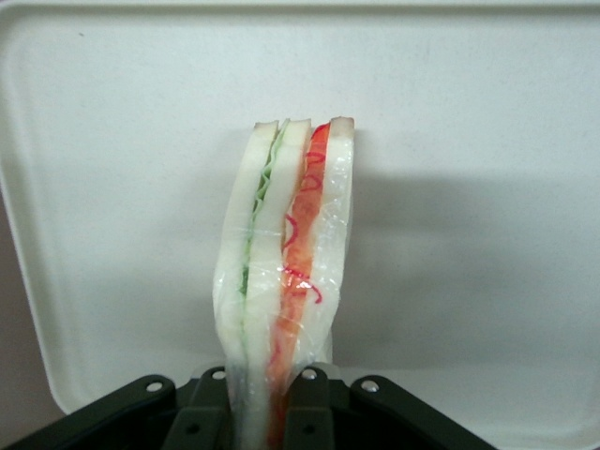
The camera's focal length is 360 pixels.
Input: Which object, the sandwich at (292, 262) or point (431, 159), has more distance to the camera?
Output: Probably point (431, 159).
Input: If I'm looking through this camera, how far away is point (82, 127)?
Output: About 201mm.
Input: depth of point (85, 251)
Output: Looks like 225mm.
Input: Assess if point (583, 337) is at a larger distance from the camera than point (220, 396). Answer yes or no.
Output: Yes.
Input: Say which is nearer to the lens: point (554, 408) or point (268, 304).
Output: It looks like point (268, 304) is nearer.
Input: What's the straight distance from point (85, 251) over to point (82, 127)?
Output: Approximately 76mm.
